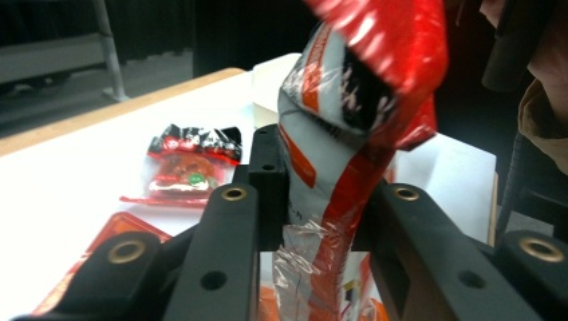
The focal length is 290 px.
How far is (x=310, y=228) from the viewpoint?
3.32 inches

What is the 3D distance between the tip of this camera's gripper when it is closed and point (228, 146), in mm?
295

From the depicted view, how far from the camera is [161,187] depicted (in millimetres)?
307

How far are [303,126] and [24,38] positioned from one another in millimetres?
2238

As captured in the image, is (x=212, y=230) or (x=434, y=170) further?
(x=434, y=170)

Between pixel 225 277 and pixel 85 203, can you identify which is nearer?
pixel 225 277

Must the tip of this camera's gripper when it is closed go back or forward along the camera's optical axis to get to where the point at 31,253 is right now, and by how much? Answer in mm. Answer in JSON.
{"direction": "forward", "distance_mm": 142}

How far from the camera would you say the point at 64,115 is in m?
1.575

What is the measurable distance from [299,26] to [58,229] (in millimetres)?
1087

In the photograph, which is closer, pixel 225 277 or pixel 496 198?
pixel 225 277

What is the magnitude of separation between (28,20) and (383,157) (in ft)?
7.390

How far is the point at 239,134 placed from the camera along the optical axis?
396 mm

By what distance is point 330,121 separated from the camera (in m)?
0.067

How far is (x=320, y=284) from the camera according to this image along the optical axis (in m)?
0.093

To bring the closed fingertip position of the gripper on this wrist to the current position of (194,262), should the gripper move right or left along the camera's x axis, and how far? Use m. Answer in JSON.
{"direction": "left", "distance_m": 0.022}

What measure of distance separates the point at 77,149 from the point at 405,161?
1.493 ft

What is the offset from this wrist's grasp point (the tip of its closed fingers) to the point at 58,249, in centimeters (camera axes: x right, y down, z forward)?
(-20.5, 8.3, 14.8)

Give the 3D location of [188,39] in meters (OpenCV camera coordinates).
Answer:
(-0.843, -1.073, 2.552)

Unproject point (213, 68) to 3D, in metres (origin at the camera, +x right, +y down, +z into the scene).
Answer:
(-0.359, -0.471, 1.483)

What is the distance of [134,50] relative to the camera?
87.30 inches

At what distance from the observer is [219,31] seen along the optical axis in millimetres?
1364

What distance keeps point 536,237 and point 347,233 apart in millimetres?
42

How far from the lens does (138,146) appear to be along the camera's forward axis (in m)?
0.390

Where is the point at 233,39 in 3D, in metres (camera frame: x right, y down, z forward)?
(-0.233, -0.564, 1.345)

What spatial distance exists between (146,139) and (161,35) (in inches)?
91.16

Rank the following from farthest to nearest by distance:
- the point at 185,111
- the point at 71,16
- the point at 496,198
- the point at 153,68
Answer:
1. the point at 153,68
2. the point at 71,16
3. the point at 185,111
4. the point at 496,198

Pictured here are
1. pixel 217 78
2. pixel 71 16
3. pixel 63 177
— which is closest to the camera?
pixel 63 177
